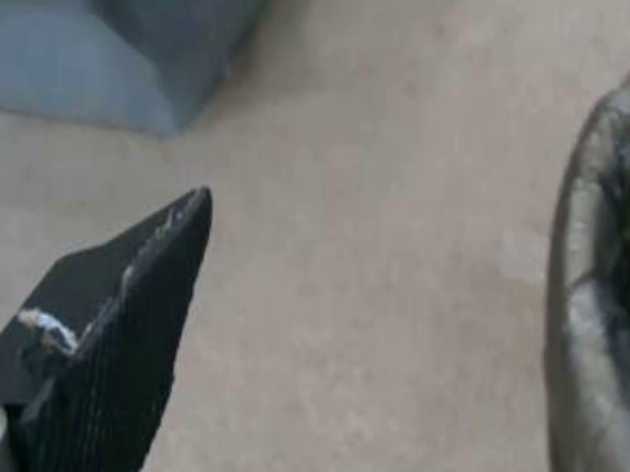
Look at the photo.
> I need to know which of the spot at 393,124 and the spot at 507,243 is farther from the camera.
The spot at 393,124
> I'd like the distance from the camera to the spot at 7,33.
28.0 in
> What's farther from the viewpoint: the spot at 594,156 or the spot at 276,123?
The spot at 276,123
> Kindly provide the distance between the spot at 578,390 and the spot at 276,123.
22.1 in
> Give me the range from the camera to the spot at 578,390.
6.7 in
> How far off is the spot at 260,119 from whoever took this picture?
27.9 in
